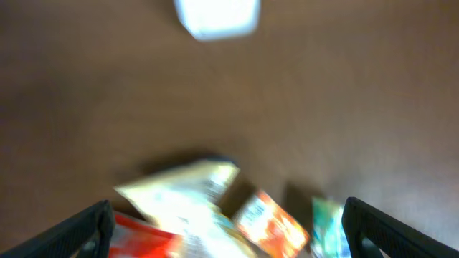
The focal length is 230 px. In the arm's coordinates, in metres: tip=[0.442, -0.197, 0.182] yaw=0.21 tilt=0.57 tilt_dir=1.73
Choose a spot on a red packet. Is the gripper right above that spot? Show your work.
Red packet: at (267, 225)
Where the gripper would land: (224, 177)
Error right in the picture ≈ 0.047 m
Error up in the picture ≈ -0.052 m
Picture right, in the arm's axes = (cos(yaw), sin(yaw)) = (cos(0.21), sin(0.21)) = (0.978, 0.208)
Picture up, in the arm's axes = (-sin(yaw), cos(yaw)) = (-0.208, 0.978)
Move = error right × picture right + error up × picture up = 0.047 × (0.978, 0.208) + (-0.052) × (-0.208, 0.978) = (0.057, -0.041) m
New position = tip + move = (0.442, -0.197) + (0.057, -0.041) = (0.499, -0.238) m
Length of the move = √(0.057² + (-0.041)²) = 0.070 m
Lined up (within 0.02 m)? 0.070 ≥ 0.02, so no
